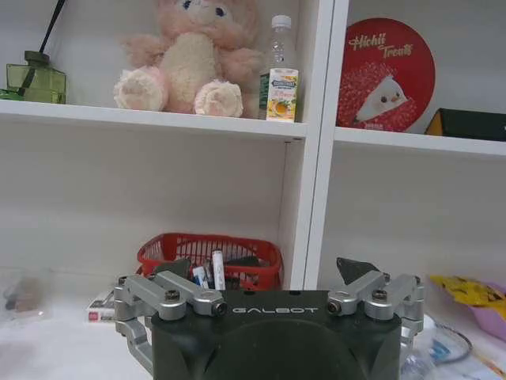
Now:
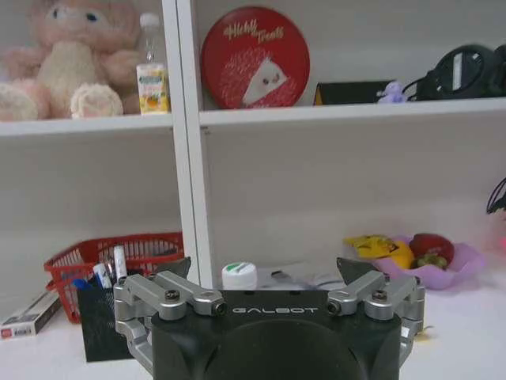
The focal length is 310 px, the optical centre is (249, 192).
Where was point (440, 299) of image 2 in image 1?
out of view
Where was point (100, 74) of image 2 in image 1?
[218, 70]
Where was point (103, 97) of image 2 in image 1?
[232, 96]
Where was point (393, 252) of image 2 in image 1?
[493, 302]
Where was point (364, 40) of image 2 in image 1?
[491, 67]
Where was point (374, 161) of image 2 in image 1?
[476, 199]
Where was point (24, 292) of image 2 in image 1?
[98, 273]
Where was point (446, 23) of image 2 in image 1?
out of view
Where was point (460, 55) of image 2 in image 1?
out of view
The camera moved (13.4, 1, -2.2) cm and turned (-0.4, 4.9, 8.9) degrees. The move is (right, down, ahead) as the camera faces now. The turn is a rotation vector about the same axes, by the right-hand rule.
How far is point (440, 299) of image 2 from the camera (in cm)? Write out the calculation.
Match in image 1: out of view, so can't triangulate
Estimated depth ≈ 54.3 cm
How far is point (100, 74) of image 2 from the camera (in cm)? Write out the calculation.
Match in image 1: (218, 70)
Lens distortion: small
Without the rotation = (218, 70) rotated by (0.4, -4.9, -8.9) degrees = (172, 74)
Shift in x = 172 - 100 = 72 px
Pixels from centre = 172 - 249 = -77 px
Depth = (focal length · move right - pixels from centre · move ahead) / shift = (310 · 13.4 - (-77) · (-2.2)) / 72 = (4154 - 169.4) / 72 = 3984.6 / 72 = 55.3 cm
